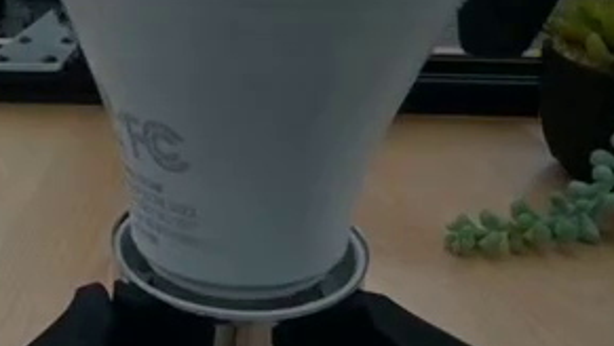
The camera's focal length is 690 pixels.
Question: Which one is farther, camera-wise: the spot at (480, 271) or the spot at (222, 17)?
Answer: the spot at (480, 271)

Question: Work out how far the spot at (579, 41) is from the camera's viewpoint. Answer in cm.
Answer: 33.3 centimetres

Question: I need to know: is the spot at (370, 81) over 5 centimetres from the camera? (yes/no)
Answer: yes

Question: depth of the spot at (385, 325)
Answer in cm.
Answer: 9.4 centimetres

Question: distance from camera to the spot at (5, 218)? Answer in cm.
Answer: 26.1 centimetres

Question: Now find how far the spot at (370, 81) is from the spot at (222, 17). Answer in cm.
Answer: 1.8 centimetres

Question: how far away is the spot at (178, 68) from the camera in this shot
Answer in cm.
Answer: 6.7 centimetres

